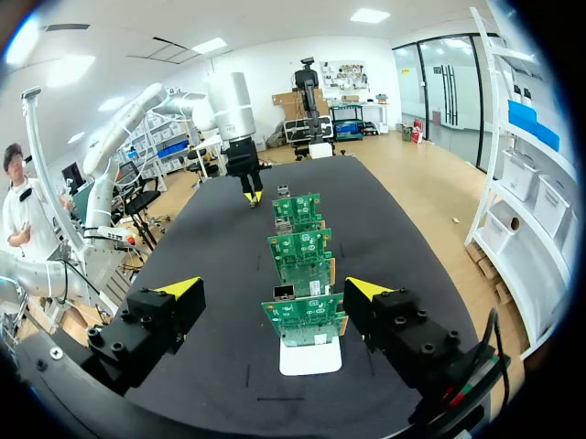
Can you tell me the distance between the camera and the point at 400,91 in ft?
10.279

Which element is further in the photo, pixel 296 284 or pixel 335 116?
pixel 335 116

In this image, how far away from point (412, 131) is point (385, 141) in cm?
68.3

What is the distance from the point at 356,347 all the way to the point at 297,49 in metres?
4.221

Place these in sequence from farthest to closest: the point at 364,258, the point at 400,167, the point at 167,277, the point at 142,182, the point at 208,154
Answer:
1. the point at 208,154
2. the point at 400,167
3. the point at 142,182
4. the point at 167,277
5. the point at 364,258

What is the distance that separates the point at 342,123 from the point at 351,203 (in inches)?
138.90

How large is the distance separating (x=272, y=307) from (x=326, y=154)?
2427mm

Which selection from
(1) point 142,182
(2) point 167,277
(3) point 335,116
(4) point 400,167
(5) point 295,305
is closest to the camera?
(5) point 295,305

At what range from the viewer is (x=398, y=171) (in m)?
2.078

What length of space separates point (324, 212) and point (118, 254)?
76.2cm

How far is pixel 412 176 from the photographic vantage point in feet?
6.274

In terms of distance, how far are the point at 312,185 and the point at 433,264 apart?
0.420 meters

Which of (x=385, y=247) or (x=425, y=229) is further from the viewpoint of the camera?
(x=425, y=229)

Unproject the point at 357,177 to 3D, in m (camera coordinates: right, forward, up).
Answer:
(0.246, 0.581, 0.113)

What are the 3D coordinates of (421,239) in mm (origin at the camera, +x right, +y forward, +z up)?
(288, 318, -54)

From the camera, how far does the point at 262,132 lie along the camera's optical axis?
370.2cm

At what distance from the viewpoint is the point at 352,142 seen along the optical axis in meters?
3.340

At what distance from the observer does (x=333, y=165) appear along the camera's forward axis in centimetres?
69.4

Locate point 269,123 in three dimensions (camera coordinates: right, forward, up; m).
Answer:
(-0.228, 3.616, 1.806)

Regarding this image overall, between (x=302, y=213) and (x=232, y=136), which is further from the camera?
(x=232, y=136)

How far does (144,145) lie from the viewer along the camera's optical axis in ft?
11.113

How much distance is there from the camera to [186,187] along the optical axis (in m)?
3.074

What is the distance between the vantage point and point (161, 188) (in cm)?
333.8
